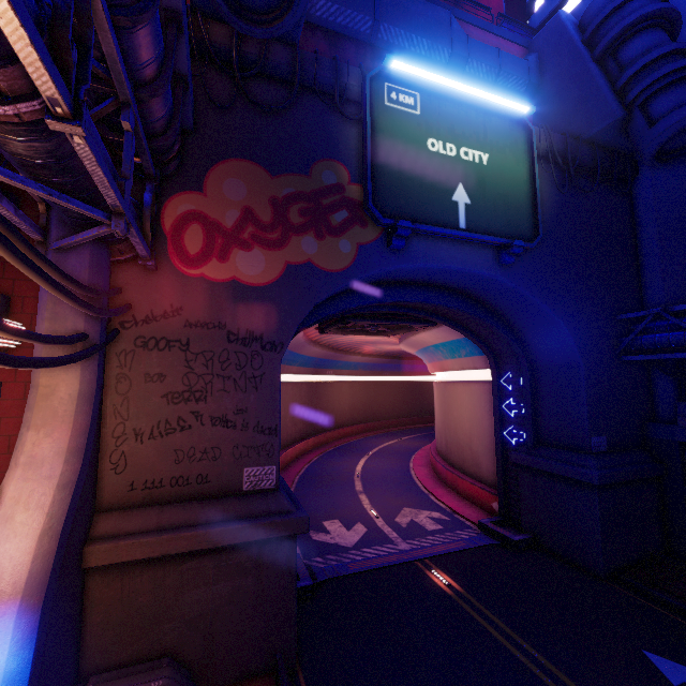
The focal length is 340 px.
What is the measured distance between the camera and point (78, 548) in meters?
7.55

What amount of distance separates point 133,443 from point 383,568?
11.3m

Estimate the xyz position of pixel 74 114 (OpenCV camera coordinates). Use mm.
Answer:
(-3137, -2674, 4008)

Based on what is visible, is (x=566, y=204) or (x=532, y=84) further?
(x=532, y=84)

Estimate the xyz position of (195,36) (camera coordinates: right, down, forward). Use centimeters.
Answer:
(-440, -914, 1025)

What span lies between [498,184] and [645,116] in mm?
6987

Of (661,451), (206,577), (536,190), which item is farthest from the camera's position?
(661,451)

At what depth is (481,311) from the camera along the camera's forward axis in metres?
16.6

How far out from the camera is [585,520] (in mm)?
14258

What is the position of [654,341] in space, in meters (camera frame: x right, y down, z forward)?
(13.25, -0.07, 14.59)

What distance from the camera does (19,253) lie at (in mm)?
4012

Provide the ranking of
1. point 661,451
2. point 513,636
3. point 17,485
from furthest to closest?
1. point 661,451
2. point 513,636
3. point 17,485

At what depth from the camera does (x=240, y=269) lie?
34.0 ft

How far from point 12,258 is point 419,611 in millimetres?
14331

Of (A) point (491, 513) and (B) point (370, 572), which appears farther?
(A) point (491, 513)

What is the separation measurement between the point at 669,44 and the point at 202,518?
2384 centimetres

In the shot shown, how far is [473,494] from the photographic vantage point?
21453 millimetres

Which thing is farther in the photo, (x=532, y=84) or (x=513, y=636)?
(x=532, y=84)

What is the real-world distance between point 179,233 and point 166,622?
1014 cm

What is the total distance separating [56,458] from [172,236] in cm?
619

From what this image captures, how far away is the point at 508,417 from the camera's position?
18641 mm

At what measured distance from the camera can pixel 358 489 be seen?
24.9 metres

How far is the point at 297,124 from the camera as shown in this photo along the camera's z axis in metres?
11.5
